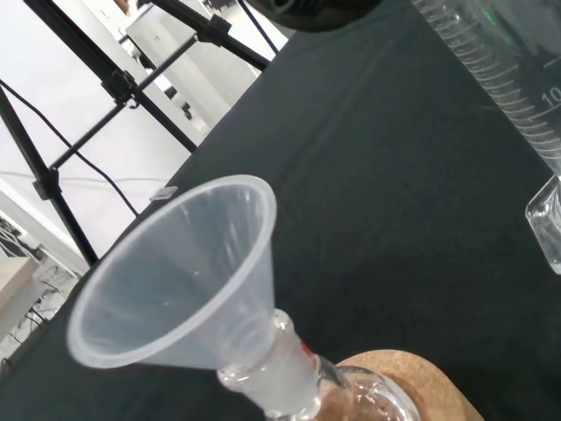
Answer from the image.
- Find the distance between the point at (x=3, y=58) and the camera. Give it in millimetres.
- 2248 millimetres
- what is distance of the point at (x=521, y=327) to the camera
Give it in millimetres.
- 221 millimetres
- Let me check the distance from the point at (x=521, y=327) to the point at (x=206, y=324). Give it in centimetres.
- 15.3 centimetres
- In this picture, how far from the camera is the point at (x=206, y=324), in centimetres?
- 12.4 centimetres
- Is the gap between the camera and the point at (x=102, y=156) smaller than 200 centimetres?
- Nope
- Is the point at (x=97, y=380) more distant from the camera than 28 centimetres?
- Yep
